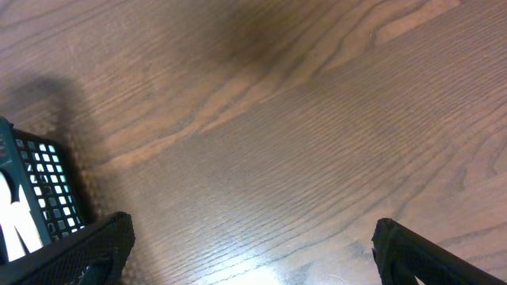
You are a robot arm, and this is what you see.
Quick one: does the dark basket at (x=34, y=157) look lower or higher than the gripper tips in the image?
higher
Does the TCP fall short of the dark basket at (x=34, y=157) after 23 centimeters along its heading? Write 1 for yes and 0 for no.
0
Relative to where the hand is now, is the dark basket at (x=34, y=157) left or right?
left
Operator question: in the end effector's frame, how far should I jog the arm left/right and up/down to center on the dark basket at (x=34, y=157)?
left 21.5 centimeters; down 4.8 centimeters
